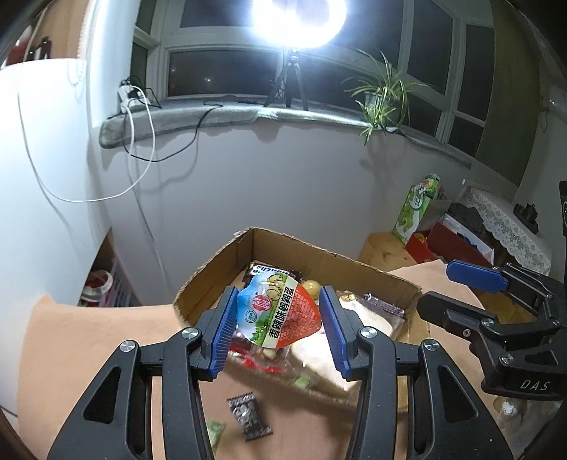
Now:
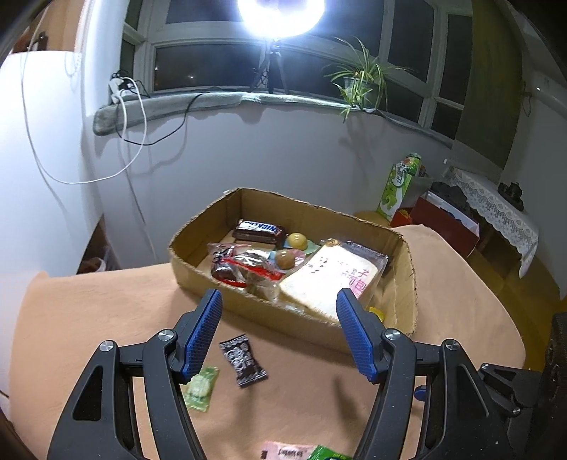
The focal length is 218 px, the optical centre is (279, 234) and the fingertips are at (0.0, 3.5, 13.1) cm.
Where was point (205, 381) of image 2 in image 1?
[212, 433]
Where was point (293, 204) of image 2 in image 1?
[310, 250]
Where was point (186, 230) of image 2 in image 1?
[192, 283]
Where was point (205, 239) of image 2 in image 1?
[213, 286]
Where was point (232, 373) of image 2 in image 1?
[238, 429]
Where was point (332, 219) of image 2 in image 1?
[350, 269]
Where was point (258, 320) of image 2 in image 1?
[266, 379]
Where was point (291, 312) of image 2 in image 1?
[300, 378]
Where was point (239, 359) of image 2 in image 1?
[246, 417]
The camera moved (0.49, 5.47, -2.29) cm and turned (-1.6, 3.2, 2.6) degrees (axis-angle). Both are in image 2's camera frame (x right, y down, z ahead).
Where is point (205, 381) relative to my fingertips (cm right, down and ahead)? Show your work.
Match in image 1: (212, 433)
Lens distortion: too large to triangulate
Estimated depth ≈ 15.7 cm
Right of the camera ≈ -6.7 cm
Down from the camera ≈ 13.3 cm
From the fingertips = (right, down, depth) - fingertips = (-6.7, 13.3, 15.7) - (0.0, 3.5, 13.1) = (-6.7, 9.8, 2.6) cm
Between the fingers? no
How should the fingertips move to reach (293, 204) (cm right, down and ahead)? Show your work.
Match in image 1: (310, 250)
Lens distortion: small
Without the rotation = (310, 250) rotated by (1.6, -3.2, -2.6) degrees = (298, 243)
Disparity in y = 243 - 204 = 39 px
Pixels from centre = 243 - 234 = 9 px
Depth = (focal length · move down - pixels from centre · move ahead) / disparity = (218 · 5.47 - 9 · (-2.29)) / 39 = (1192.46 - (-20.61)) / 39 = 1213.07 / 39 = 31.1 cm
Right of the camera = (x - centre x) · depth / focal length = (293 - 279) · 31.1 / 218 = 2.0 cm
Down from the camera = (y - centre y) · depth / focal length = (204 - 234) · 31.1 / 218 = -4.3 cm
From the fingertips = (right, down, depth) - fingertips = (2.0, -4.3, 31.1) - (0.0, 3.5, 13.1) = (2.0, -7.8, 18.0) cm
Between the fingers? no
